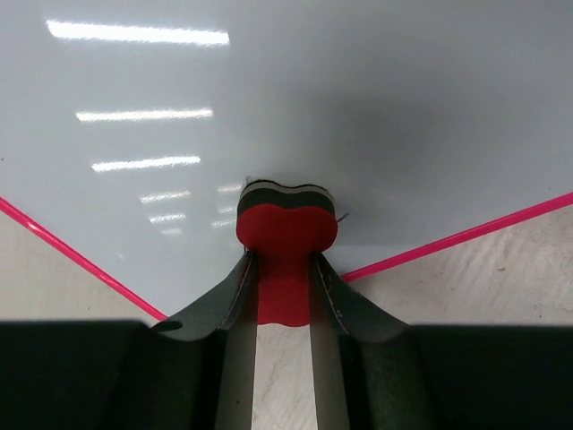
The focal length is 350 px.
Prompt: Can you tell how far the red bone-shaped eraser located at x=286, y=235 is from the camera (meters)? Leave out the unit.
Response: 0.141

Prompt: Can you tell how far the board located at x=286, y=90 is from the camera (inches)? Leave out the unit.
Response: 5.2

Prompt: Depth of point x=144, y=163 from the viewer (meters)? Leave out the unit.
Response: 0.143

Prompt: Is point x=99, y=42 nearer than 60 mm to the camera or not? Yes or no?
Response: No

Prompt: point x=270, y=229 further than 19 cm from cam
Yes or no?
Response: No

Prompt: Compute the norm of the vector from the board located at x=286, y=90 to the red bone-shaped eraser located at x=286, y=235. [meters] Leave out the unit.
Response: 0.056

